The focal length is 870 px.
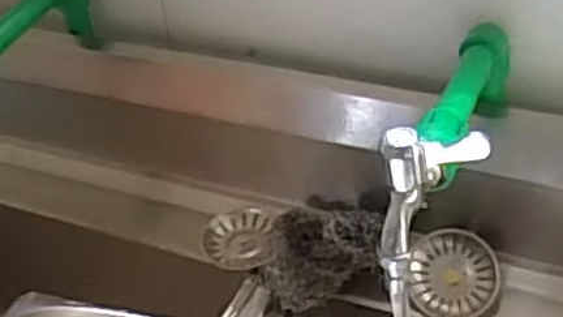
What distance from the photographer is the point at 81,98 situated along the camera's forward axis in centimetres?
90.6

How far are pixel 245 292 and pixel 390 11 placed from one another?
0.269 m

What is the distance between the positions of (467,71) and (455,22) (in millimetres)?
104

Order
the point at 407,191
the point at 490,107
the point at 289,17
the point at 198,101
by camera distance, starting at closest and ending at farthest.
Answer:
the point at 407,191, the point at 490,107, the point at 289,17, the point at 198,101

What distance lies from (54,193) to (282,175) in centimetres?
26.0

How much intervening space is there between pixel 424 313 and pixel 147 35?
14.73 inches

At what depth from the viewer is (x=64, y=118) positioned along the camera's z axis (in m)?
0.917

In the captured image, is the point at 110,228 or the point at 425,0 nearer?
the point at 425,0

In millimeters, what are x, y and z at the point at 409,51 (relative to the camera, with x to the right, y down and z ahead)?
(111, -93, 750)

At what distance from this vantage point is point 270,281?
716 mm

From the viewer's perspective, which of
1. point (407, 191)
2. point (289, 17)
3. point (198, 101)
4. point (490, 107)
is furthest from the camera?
point (198, 101)

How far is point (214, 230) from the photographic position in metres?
0.789

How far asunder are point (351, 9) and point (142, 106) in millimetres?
253

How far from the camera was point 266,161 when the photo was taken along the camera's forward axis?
818mm

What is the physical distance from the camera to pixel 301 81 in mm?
893

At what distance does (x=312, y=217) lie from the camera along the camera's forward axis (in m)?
0.751

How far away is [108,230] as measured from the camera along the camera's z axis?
89.0 cm

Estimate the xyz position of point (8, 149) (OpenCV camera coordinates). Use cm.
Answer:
(-29.1, -1.0, 93.2)

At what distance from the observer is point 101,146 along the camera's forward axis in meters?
0.911

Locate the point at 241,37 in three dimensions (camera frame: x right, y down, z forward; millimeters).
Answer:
(-36, -111, 794)

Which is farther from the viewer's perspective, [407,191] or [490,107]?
[490,107]

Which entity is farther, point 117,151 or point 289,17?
point 117,151

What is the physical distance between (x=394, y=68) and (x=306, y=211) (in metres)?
0.147
